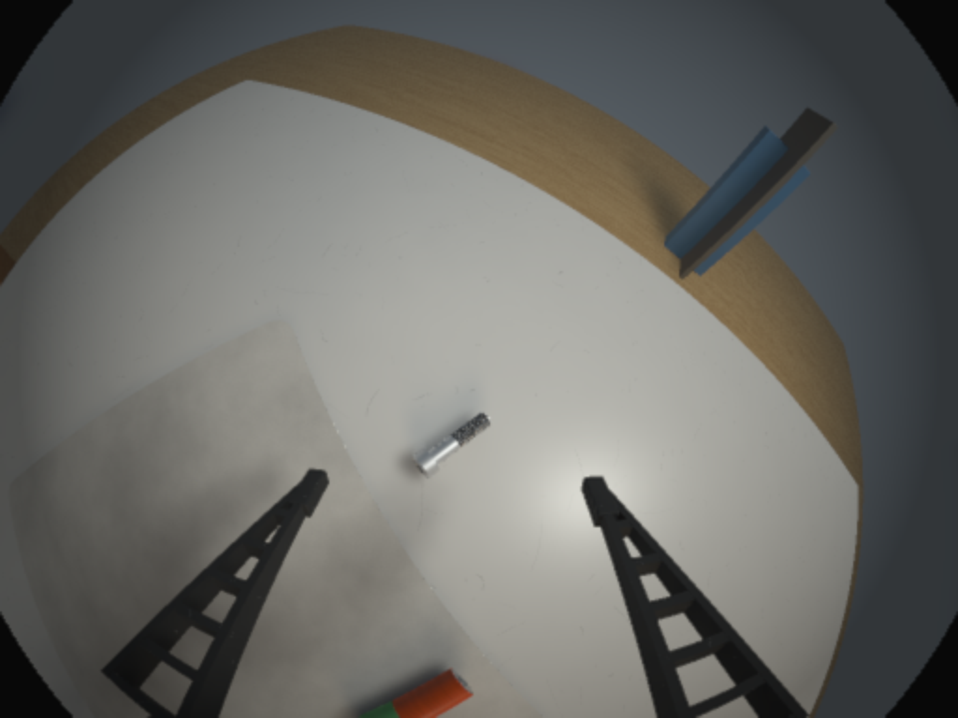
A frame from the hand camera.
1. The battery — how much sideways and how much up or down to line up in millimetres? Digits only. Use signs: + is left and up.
16, -113
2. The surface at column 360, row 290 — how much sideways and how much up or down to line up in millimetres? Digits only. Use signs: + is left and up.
71, 55
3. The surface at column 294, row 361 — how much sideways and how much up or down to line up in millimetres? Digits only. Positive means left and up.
101, 21
